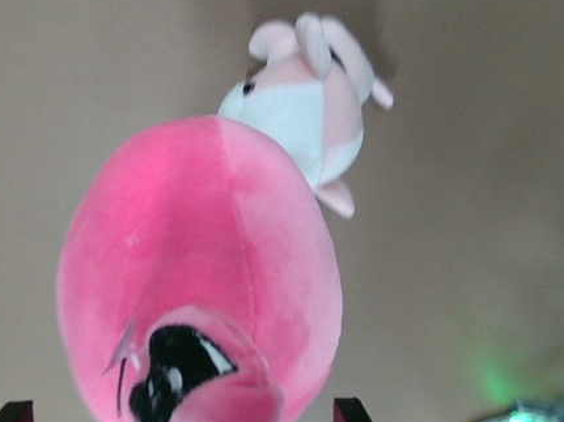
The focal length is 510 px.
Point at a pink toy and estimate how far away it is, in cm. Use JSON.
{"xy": [202, 295], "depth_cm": 16.6}
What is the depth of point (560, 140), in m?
0.55
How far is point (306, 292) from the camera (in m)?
0.18
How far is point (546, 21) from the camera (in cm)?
47.4
